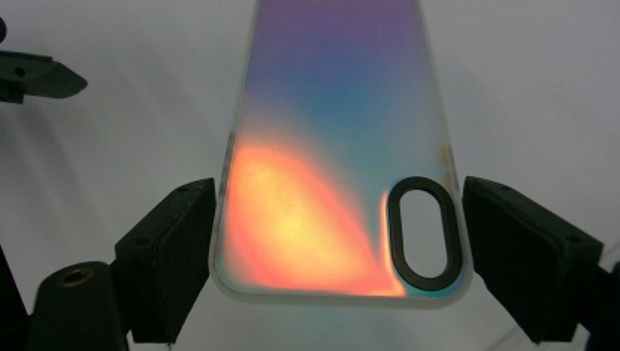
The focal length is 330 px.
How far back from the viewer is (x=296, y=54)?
0.11 meters

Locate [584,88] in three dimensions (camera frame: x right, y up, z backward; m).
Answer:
(0.204, 0.064, -0.239)

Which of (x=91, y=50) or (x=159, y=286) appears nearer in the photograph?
(x=159, y=286)

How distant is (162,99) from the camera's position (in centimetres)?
24.4

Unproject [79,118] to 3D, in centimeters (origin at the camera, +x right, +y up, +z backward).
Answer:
(-17.2, 4.2, -24.1)

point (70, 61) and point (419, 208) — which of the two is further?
point (70, 61)

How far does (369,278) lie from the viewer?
0.07 meters

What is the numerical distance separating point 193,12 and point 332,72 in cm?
22.2

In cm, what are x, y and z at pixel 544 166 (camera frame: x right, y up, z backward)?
(16.1, 0.6, -22.1)

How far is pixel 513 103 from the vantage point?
23.7cm

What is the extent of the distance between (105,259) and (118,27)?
18.8 centimetres

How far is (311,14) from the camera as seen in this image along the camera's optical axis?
0.12 metres

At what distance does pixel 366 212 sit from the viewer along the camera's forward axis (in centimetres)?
8.1

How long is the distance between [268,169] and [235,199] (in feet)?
0.04

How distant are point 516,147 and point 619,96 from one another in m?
0.09

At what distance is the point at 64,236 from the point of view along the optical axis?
21.3 cm

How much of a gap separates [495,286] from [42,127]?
0.979 feet

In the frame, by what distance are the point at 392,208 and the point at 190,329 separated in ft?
0.55

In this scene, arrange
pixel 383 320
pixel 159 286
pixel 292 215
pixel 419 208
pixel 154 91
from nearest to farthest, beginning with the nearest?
1. pixel 159 286
2. pixel 292 215
3. pixel 383 320
4. pixel 419 208
5. pixel 154 91

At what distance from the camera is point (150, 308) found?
62mm

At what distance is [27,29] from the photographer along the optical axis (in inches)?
10.56

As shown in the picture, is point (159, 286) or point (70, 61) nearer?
point (159, 286)

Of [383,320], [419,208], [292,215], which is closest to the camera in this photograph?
[292,215]
